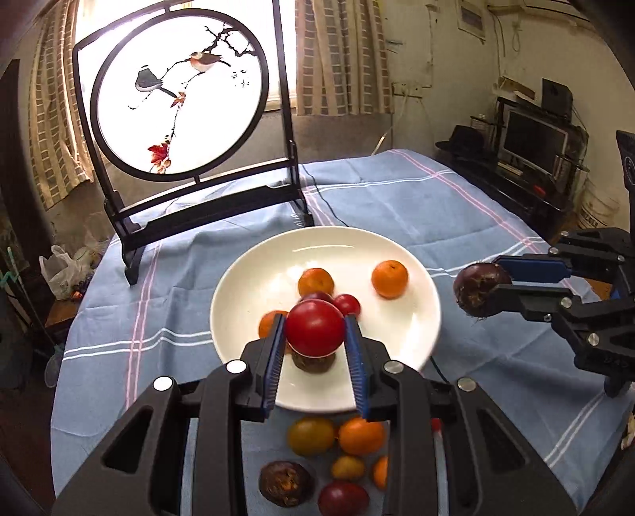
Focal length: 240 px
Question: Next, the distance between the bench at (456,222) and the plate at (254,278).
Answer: Approx. 37.7 centimeters

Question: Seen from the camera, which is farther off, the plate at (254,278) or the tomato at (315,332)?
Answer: The plate

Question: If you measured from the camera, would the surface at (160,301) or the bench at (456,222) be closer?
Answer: The surface at (160,301)

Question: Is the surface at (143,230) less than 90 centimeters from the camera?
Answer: Yes

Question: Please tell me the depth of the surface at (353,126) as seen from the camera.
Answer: Approx. 103.5 centimeters

